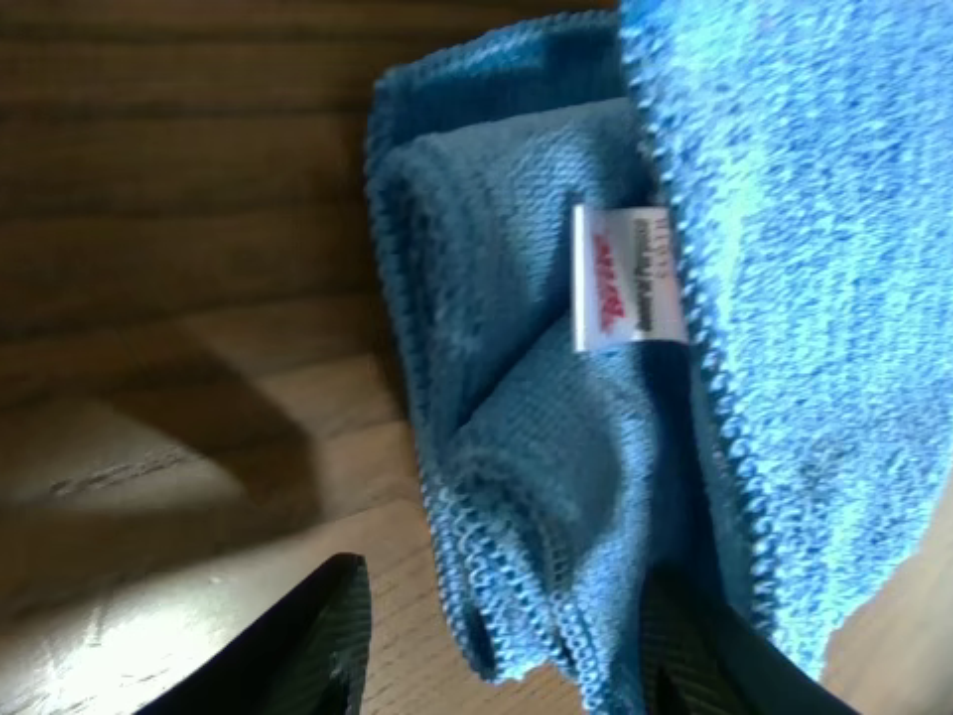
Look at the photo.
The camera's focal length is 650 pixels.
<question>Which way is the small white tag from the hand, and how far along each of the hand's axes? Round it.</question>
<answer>2 cm right, then 4 cm up, then 2 cm forward.</answer>
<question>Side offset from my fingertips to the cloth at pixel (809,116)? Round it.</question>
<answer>5 cm right.</answer>
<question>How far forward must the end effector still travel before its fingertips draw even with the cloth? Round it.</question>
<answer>Roughly 5 cm.</answer>
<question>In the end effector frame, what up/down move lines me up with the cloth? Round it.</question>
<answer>6 cm up.</answer>
